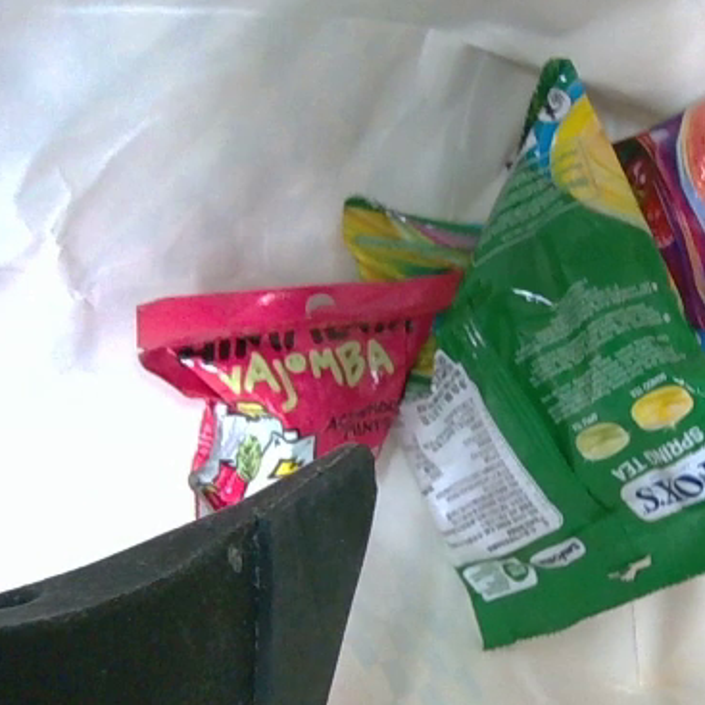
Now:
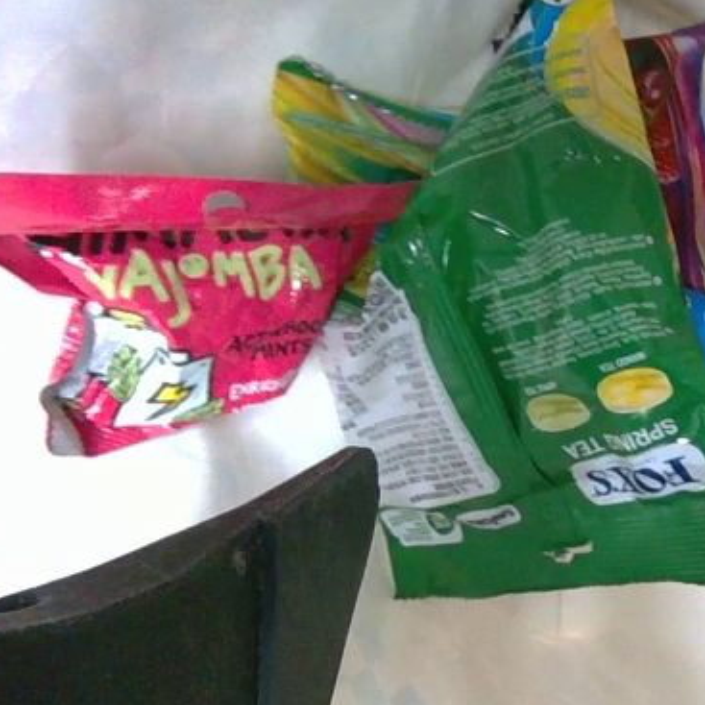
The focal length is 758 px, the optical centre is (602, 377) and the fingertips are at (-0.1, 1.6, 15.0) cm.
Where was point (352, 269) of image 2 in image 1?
[417, 356]
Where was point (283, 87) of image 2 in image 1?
[349, 219]
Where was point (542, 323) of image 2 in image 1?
[578, 368]
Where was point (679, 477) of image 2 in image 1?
out of view
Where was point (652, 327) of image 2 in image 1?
[668, 354]
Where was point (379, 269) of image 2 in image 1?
[440, 349]
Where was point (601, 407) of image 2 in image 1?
[637, 427]
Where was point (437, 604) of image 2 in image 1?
[522, 650]
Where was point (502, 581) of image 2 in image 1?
[576, 611]
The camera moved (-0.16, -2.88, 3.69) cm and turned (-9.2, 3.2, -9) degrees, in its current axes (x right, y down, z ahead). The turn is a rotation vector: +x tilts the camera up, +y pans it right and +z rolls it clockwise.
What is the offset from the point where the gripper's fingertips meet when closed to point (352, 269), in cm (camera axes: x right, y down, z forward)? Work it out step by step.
Same point in image 1: (417, 356)
Lens distortion: small
Corrected for the turn = (417, 356) rotated by (9.2, -3.2, 9) degrees = (383, 198)
Disparity in y = 198 − 269 = -71 px
Pixels from centre = 198 − 377 = -179 px
Depth = (focal length × move down − pixels from centre × move ahead) / disparity = (758 × (-2.88) − (-179) × 3.69) / (-71) = (-2183.04 − (-660.51)) / (-71) = -1522.53 / (-71) = 21.4 cm
Right of the camera = (x − centre x) × depth / focal length = (352 − 602) × 21.4 / 758 = -7.1 cm
Down from the camera = (y − centre y) × depth / focal length = (269 − 377) × 21.4 / 758 = -3.0 cm
Offset = (right, down, depth) − fingertips = (-7.1, -3.0, 21.4) − (-0.1, 1.6, 15.0) = (-7.0, -4.6, 6.4) cm
Between the fingers? no
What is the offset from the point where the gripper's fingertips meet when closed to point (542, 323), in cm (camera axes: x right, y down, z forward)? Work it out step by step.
Same point in image 1: (578, 368)
Lens distortion: small
Corrected for the turn = (578, 368) rotated by (9.2, -3.2, 9) degrees = (546, 238)
Disparity in y = 238 − 323 = -85 px
Pixels from centre = 238 − 377 = -139 px
Depth = (focal length × move down − pixels from centre × move ahead) / disparity = (758 × (-2.88) − (-139) × 3.69) / (-85) = (-2183.04 − (-512.91)) / (-85) = -1670.13 / (-85) = 19.6 cm
Right of the camera = (x − centre x) × depth / focal length = (542 − 602) × 19.6 / 758 = -1.6 cm
Down from the camera = (y − centre y) × depth / focal length = (323 − 377) × 19.6 / 758 = -1.4 cm
Offset = (right, down, depth) − fingertips = (-1.6, -1.4, 19.6) − (-0.1, 1.6, 15.0) = (-1.5, -3.0, 4.6) cm
Between the fingers? no
